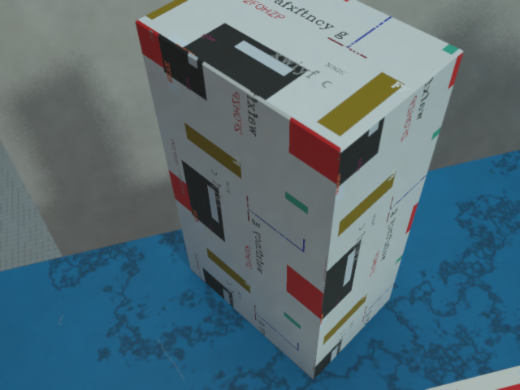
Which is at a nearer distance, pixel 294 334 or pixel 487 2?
pixel 294 334

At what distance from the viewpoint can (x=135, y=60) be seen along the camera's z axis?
55.4 cm

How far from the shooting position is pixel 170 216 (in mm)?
745

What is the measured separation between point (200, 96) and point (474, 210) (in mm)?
219

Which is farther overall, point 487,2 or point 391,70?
point 487,2

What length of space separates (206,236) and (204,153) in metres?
0.063

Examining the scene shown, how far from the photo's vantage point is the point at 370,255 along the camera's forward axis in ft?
0.770

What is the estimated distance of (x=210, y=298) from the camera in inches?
12.33

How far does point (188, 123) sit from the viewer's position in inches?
8.47

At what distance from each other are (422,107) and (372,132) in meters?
0.029

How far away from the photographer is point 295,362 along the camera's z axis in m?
0.287

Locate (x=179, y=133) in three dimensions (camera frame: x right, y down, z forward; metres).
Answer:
(-0.032, -0.025, 0.227)

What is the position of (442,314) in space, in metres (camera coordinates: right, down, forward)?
(0.098, 0.064, 0.303)

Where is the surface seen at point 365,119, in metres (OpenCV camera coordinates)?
(0.030, -0.022, 0.163)

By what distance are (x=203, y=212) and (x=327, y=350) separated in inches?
3.47

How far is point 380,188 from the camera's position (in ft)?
0.647

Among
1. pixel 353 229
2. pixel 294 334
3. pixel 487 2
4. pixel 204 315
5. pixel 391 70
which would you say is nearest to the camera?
pixel 391 70

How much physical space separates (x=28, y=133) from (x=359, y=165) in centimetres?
49.6

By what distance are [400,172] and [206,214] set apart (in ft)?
0.306

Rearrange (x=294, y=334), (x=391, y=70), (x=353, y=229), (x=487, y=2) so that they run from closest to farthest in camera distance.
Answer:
(x=391, y=70)
(x=353, y=229)
(x=294, y=334)
(x=487, y=2)

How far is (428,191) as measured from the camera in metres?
0.358

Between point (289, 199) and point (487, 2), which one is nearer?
point (289, 199)

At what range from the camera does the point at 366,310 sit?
0.284m
